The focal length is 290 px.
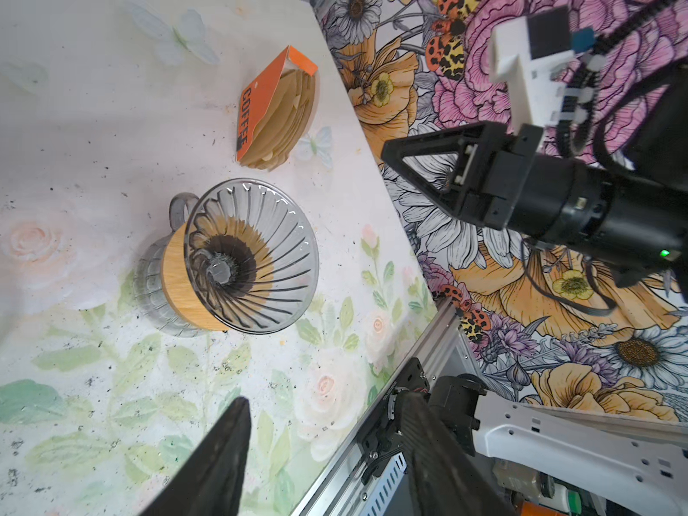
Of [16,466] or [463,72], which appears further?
[463,72]

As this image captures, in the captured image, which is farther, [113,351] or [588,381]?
[588,381]

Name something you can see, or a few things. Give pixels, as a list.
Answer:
- clear ribbed glass dripper (251, 254)

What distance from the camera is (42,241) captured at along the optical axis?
0.828ft

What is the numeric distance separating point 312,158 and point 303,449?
425 millimetres

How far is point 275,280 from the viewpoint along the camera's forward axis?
0.26 meters

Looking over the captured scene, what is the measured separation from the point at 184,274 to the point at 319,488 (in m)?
0.34

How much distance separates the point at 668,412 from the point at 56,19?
1.06 meters

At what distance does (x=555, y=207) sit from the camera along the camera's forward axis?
209 millimetres

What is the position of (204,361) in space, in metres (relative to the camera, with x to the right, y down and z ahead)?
(-0.162, 0.111, 0.328)

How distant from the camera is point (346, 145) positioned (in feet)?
1.93

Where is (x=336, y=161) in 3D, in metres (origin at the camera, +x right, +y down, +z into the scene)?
(-0.018, -0.176, 0.558)

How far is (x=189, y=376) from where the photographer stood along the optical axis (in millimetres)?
314

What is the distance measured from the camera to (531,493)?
0.65 metres

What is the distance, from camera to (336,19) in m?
0.66

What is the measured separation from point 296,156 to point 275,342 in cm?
28.7

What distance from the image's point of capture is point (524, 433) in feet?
1.22

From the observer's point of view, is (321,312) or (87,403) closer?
(87,403)
